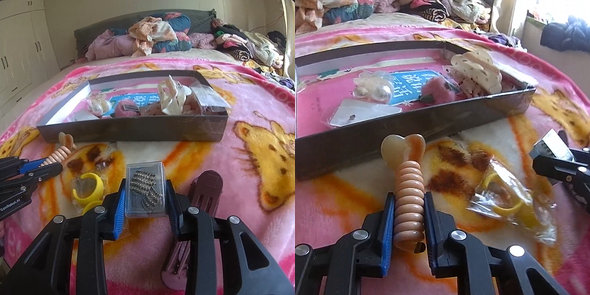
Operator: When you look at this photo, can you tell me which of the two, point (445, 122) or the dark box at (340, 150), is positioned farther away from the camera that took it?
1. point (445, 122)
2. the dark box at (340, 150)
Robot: 1.
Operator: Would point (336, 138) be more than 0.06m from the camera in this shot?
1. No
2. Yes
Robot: 2.
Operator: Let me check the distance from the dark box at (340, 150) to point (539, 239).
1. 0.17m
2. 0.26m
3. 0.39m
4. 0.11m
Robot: 1.
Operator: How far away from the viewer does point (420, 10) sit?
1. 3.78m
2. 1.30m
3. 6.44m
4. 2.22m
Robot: 2.
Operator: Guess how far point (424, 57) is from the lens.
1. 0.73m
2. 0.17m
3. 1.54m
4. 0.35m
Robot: 4.
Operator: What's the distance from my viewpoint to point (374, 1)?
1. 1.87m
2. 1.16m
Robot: 2.
